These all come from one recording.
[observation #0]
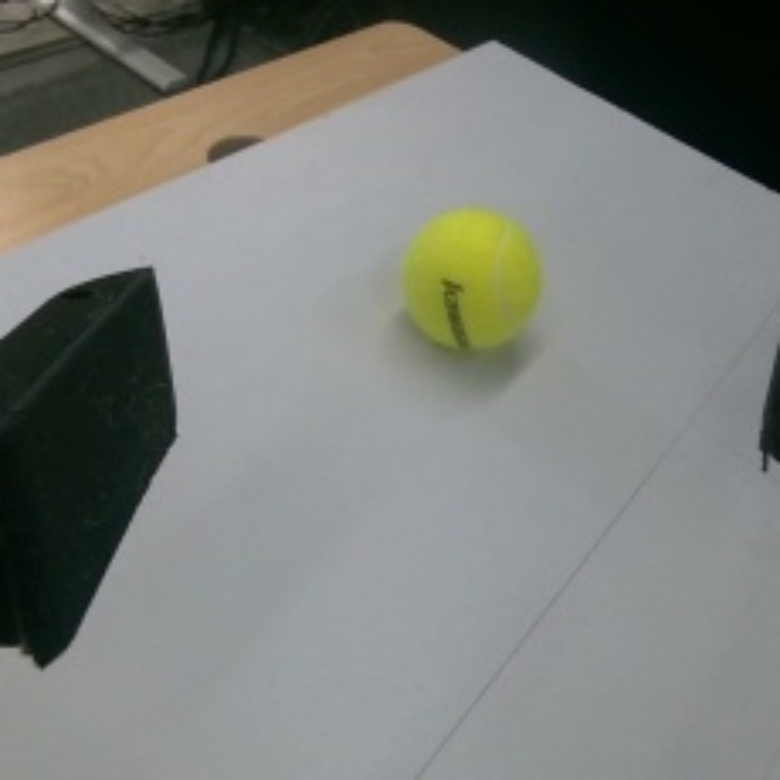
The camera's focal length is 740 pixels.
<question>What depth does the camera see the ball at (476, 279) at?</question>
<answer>Roughly 0.321 metres from the viewpoint.</answer>
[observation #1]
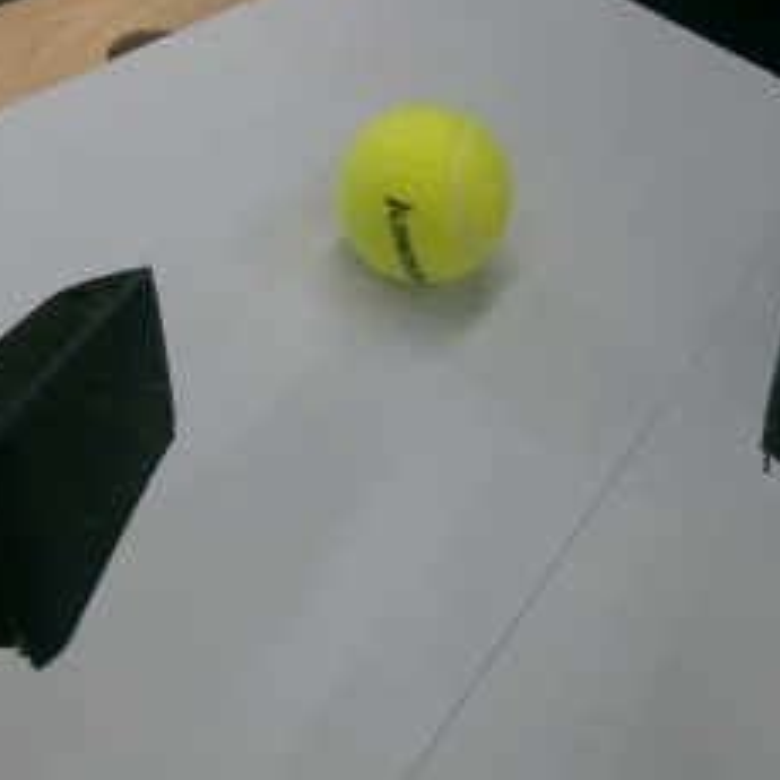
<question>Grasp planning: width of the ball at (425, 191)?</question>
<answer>Best guess: 0.062 metres.</answer>
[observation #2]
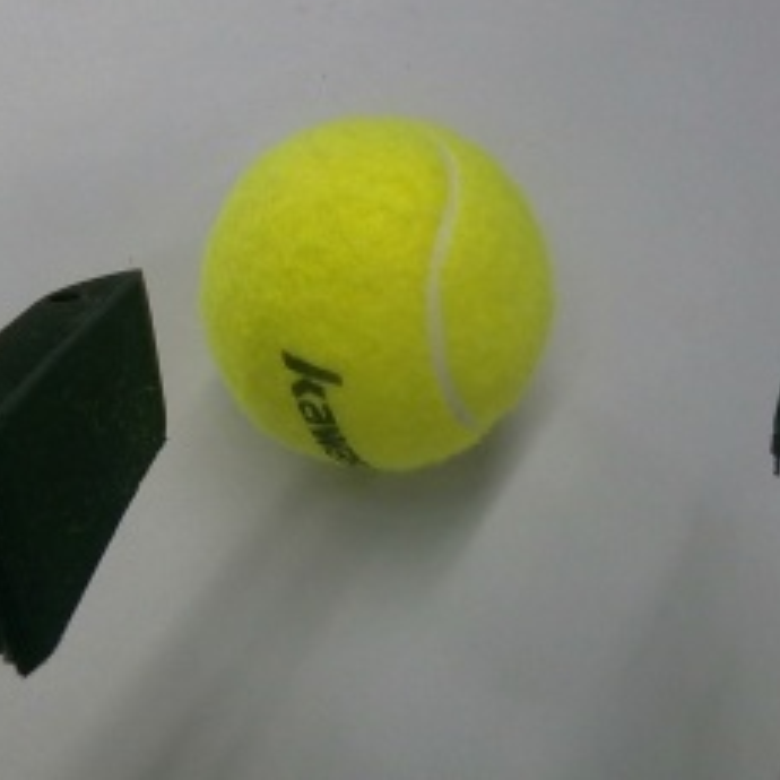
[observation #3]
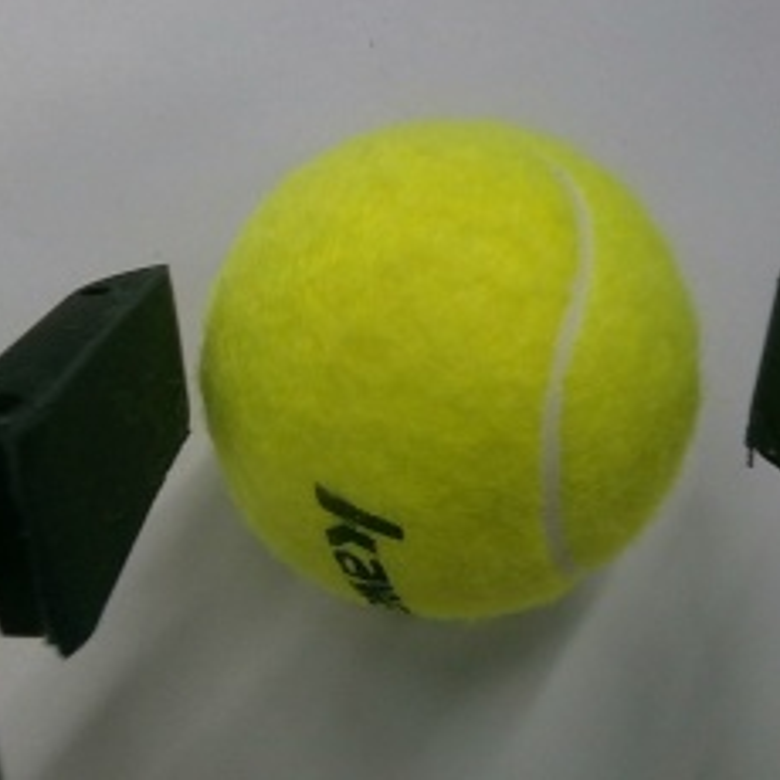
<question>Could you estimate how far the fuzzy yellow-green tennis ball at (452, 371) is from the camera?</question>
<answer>Around 0.071 metres.</answer>
